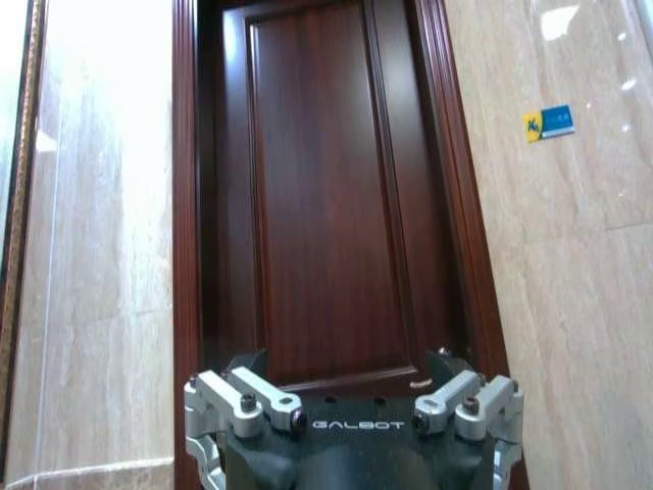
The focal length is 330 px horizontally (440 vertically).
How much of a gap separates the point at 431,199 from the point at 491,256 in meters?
0.21

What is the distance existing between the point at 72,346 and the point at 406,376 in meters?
0.95

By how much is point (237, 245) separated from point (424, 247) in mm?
568

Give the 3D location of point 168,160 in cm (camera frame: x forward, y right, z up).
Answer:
(100.7, -49.2, 19.6)

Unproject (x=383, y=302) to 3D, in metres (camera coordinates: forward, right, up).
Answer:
(0.951, 0.148, -0.119)

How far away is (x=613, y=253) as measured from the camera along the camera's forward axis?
0.79 meters

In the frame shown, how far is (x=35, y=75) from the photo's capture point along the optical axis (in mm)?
1106

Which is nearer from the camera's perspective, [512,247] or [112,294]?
[512,247]

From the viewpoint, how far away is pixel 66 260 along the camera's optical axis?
1.00m

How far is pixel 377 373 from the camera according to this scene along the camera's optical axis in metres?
0.92

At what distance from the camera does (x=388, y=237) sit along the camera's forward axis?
98.3 centimetres

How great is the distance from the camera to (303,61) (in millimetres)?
1139

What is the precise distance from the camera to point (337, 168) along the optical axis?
1.05 metres

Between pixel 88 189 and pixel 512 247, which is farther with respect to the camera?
pixel 88 189

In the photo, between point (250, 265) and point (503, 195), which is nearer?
point (503, 195)

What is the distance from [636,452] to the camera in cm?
72.4

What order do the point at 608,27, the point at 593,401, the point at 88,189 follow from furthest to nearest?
1. the point at 88,189
2. the point at 608,27
3. the point at 593,401

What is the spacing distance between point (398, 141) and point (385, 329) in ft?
1.41

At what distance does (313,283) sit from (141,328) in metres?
0.49

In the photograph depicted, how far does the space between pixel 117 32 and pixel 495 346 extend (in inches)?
54.53

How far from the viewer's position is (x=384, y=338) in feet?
3.06

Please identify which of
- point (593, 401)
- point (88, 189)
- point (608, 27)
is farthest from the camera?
point (88, 189)

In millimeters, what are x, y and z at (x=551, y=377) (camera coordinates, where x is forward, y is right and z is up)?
(771, 513, -228)
